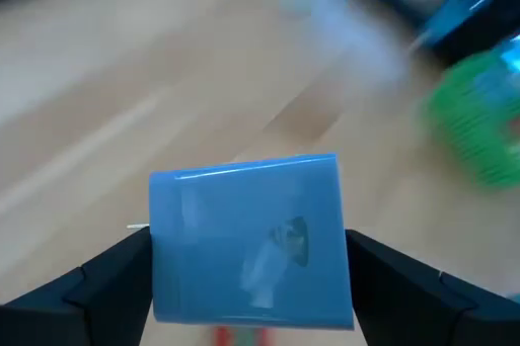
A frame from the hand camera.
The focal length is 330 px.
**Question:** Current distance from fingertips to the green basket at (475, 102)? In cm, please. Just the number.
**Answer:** 38.4

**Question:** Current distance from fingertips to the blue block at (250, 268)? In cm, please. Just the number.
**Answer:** 2.0

